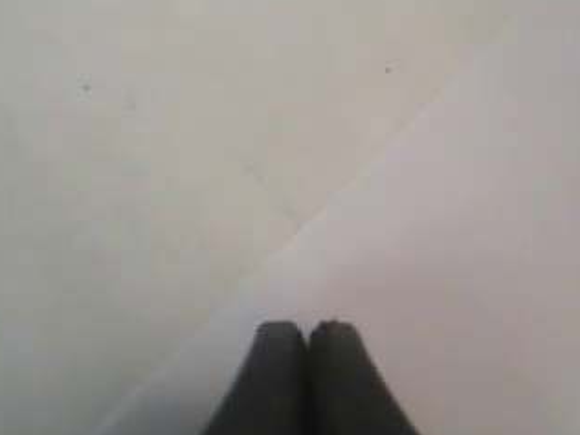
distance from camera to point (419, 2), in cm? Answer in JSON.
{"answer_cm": 18.0}

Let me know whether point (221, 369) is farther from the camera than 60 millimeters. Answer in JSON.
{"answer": true}

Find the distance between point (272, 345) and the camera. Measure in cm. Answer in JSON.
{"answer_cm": 10.8}

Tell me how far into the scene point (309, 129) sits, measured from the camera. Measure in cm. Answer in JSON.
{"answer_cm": 14.9}

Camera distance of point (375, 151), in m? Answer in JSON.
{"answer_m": 0.155}

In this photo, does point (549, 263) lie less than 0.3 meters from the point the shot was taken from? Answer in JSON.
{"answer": true}

